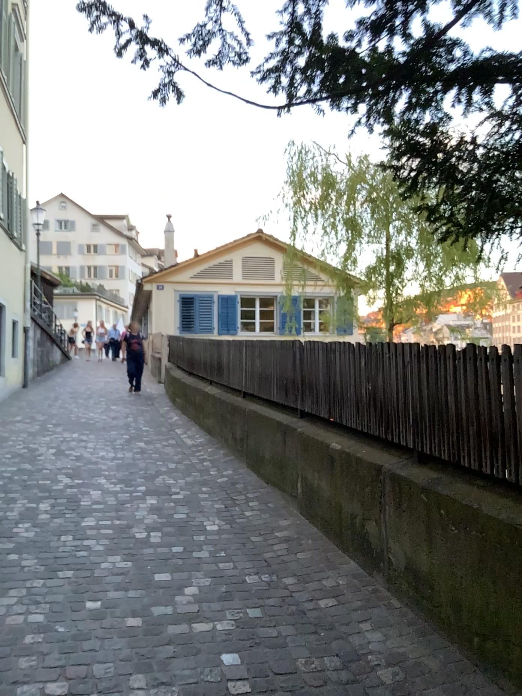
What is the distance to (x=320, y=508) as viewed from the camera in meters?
4.30

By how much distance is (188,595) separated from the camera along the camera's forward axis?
127 inches

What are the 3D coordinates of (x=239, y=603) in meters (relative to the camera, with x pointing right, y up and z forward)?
(-0.11, -1.33, 3.14)

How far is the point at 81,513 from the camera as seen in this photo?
4431mm

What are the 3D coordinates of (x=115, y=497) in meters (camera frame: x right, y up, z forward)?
(-1.17, -1.20, 4.87)

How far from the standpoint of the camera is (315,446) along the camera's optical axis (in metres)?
4.49

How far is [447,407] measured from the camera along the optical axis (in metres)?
2.98

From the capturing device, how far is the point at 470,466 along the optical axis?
9.23ft

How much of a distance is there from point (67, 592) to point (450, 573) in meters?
1.94

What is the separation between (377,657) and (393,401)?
1374 mm

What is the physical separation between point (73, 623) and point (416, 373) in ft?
6.98

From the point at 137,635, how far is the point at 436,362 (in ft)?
6.39

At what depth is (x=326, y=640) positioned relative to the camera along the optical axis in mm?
2811

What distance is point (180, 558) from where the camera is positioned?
3692 mm

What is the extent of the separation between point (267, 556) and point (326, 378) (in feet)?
4.45

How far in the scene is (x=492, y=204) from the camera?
7.72ft

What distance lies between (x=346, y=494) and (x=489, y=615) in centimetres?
148

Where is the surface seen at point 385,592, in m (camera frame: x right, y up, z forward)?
(0.67, -1.32, 3.27)
